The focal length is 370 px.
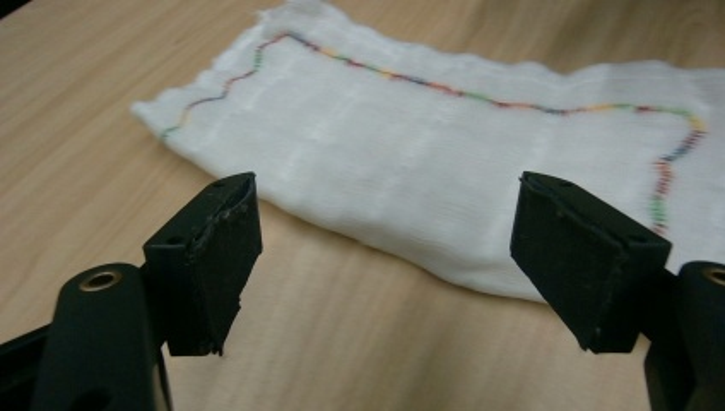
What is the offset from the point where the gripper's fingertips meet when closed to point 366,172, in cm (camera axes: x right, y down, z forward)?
(-0.3, -1.2, 7.8)

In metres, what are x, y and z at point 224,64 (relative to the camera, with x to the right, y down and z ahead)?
(-0.091, -0.094, 0.245)

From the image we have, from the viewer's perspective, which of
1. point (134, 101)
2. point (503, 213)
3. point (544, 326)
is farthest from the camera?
point (134, 101)

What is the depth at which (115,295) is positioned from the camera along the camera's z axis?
0.203 feet

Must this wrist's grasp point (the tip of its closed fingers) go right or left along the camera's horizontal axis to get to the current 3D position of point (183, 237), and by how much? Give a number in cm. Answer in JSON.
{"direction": "left", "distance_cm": 3.8}

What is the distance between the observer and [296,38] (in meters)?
0.251

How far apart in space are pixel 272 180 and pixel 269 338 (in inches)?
3.04

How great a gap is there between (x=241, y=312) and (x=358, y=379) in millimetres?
56

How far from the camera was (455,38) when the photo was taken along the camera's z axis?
23.4cm

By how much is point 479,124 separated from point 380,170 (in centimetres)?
5.9

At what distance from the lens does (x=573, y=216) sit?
0.254 ft

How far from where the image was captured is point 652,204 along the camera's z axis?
16.0 cm

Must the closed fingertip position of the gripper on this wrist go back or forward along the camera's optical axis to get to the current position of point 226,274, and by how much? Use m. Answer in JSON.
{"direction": "back", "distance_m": 0.029}

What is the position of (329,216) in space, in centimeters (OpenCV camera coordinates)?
(-1.6, 0.5, 17.3)

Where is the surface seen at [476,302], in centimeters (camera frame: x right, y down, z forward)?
(4.5, 3.8, 14.7)

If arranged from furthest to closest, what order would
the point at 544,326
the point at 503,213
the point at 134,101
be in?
the point at 134,101
the point at 503,213
the point at 544,326

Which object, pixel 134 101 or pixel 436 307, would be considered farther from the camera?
pixel 134 101

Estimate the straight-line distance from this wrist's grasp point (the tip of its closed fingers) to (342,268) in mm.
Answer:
64

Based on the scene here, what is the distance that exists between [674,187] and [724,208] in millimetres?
19

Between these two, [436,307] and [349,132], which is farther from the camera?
[349,132]

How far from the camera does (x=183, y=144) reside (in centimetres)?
20.4

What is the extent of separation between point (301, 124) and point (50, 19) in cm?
26.6

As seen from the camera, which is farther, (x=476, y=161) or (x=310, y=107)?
(x=310, y=107)

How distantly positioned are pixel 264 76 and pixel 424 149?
117 millimetres

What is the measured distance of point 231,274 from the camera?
0.265 feet

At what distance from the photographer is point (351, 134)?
20.0 centimetres

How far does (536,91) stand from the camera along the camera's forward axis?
20.3 centimetres
